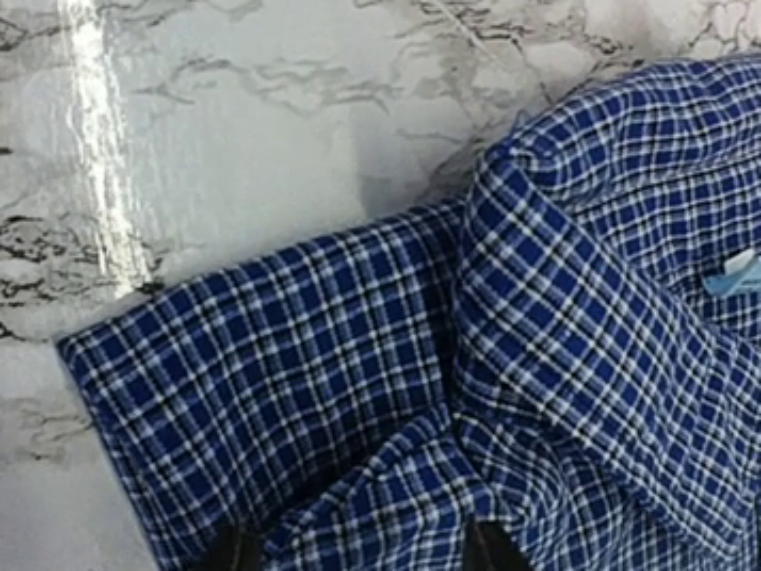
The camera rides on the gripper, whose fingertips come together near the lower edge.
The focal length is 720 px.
sideways offset the cloth at (708,467) vs gripper
=> 0.082 meters to the right
